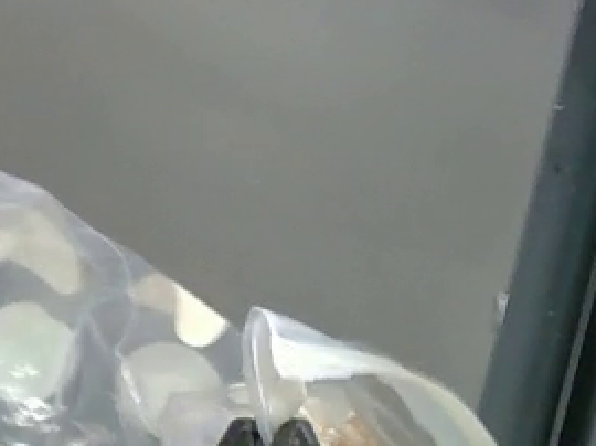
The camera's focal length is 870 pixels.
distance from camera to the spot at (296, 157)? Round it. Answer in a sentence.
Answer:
The spot at (296, 157) has a depth from the camera of 27 cm.
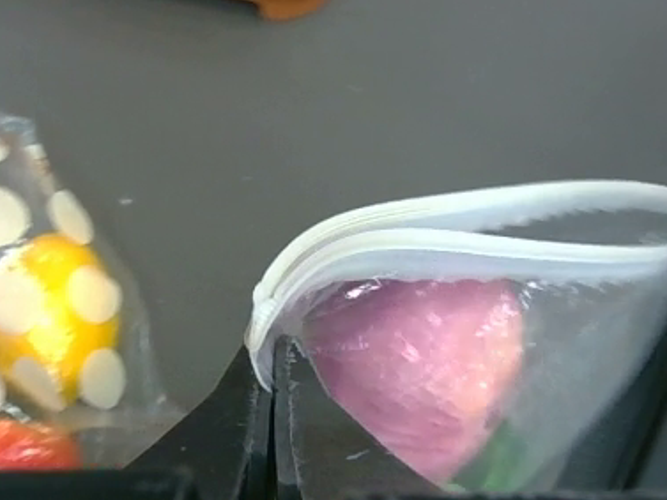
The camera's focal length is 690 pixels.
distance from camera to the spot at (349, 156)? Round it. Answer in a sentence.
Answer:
The spot at (349, 156) has a depth from the camera of 47 cm.
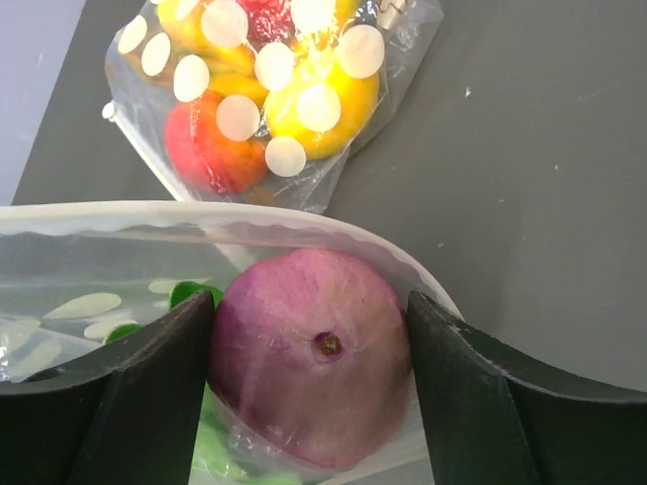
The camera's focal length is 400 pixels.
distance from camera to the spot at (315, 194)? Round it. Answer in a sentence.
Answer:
The spot at (315, 194) has a depth from the camera of 29 cm.
